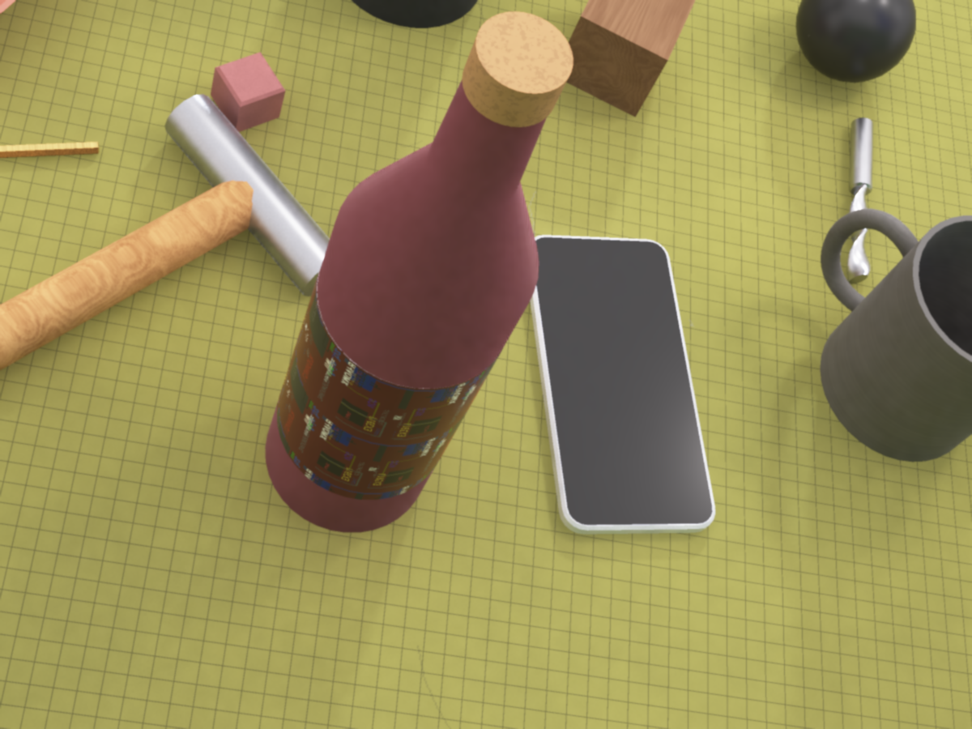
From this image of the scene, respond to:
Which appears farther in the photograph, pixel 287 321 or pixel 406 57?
pixel 406 57

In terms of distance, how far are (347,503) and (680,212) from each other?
10.63 inches

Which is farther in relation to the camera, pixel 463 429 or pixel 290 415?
pixel 463 429

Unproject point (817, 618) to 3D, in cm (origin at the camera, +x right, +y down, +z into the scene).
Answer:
(15.8, 12.1, 74.3)

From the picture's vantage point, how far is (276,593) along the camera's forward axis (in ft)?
2.234

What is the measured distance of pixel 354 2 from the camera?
0.841m

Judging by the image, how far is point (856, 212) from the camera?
2.515ft

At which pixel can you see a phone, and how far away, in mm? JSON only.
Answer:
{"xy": [618, 389], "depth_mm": 763}

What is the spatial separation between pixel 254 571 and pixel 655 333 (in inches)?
9.36

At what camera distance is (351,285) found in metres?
0.542

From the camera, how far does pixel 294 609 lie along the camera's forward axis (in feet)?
2.230

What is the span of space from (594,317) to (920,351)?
158 millimetres

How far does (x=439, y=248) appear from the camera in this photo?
51.8 cm

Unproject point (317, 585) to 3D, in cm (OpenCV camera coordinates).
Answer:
(-7.4, 9.8, 68.7)

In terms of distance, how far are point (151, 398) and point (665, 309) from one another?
26.2 cm

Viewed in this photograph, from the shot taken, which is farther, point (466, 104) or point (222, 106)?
point (222, 106)

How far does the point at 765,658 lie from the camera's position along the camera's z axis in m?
0.726

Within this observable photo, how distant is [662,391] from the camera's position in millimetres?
769
